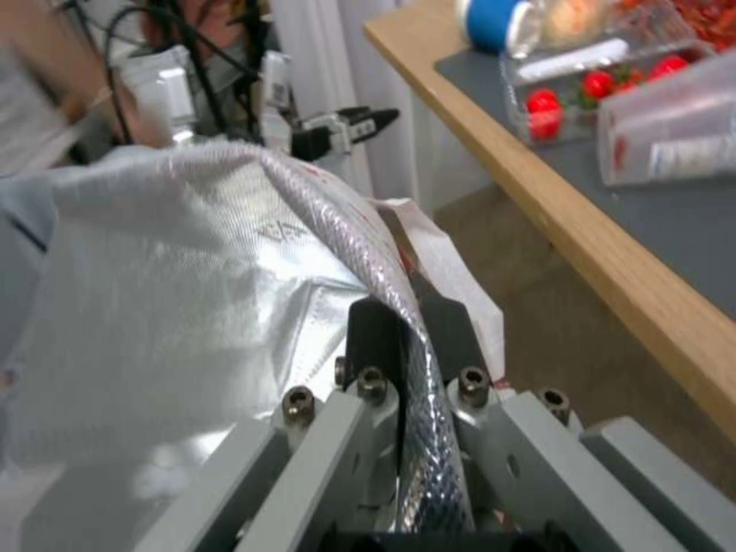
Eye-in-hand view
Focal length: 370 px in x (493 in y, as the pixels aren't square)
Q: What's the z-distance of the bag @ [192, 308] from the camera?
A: Roughly 18.9 centimeters.
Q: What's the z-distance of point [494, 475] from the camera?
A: Roughly 8.6 centimeters.
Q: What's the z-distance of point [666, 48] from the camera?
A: Roughly 38.9 centimeters.
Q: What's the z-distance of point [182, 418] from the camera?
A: Roughly 19.5 centimeters.
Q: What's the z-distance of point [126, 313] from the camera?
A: Roughly 18.7 centimeters.
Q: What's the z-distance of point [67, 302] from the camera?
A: Roughly 17.9 centimeters.
